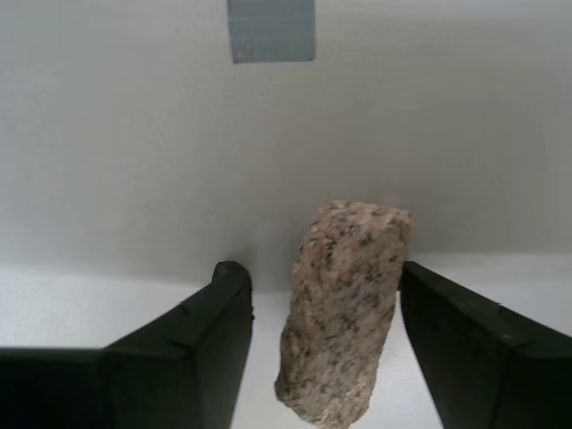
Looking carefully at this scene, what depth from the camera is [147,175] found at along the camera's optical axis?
4.10 inches

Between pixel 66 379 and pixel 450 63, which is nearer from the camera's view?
pixel 66 379

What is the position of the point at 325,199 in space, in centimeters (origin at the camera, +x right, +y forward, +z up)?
(1.0, 10.5, 0.5)

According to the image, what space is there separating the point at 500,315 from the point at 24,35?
0.454 feet

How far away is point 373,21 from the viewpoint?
94mm

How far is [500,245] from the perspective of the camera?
0.352 ft

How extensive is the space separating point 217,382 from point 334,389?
0.03m

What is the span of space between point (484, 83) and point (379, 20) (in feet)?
0.11

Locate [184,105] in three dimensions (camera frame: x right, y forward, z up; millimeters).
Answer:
(-31, 100, 32)

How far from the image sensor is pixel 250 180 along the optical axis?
10.4 centimetres

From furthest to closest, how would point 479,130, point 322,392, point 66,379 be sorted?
point 479,130
point 322,392
point 66,379

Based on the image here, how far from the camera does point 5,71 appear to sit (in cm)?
9.8

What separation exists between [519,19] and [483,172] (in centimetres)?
4.2

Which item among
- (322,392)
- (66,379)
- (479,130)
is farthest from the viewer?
(479,130)

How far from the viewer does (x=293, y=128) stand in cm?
10.1

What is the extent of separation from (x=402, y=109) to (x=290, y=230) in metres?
0.05

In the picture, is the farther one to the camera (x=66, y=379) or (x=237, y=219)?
(x=237, y=219)

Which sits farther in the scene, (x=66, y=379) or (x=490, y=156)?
(x=490, y=156)

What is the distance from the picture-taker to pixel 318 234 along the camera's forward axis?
72mm

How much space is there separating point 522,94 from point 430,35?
0.03 m

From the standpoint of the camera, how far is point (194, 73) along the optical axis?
0.10m

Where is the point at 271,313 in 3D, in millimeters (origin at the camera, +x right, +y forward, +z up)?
(-7, 113, -31)

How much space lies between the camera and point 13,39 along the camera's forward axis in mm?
97
